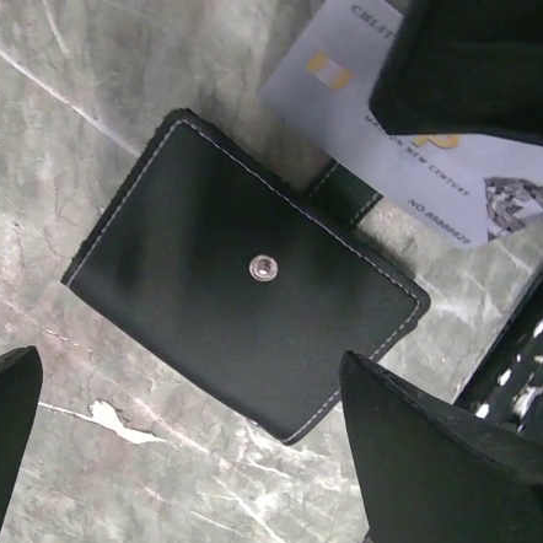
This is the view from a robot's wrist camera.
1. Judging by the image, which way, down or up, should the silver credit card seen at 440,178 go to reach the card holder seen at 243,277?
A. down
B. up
A
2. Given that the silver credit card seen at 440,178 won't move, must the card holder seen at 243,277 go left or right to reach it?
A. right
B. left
A
